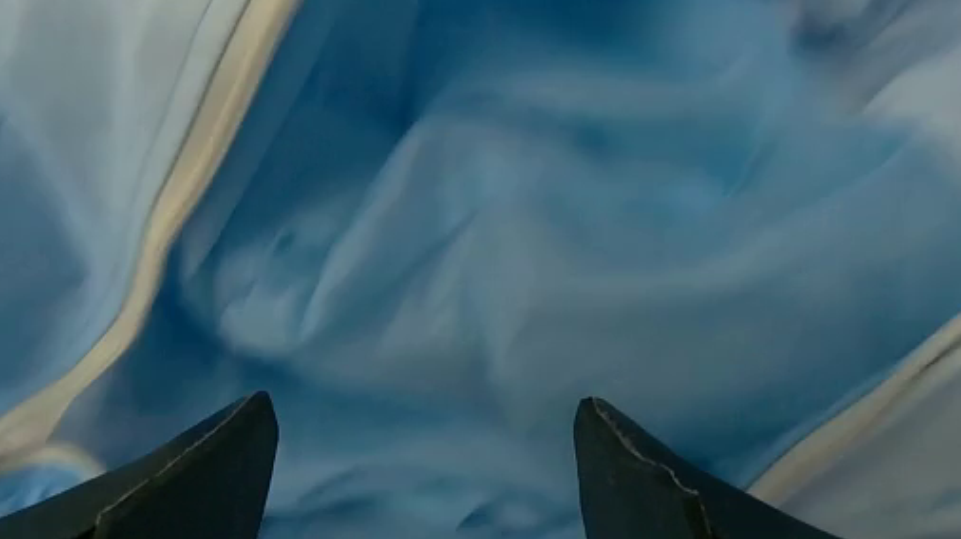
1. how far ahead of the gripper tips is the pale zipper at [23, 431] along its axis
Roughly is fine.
About 6 centimetres
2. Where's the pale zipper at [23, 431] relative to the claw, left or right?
Left
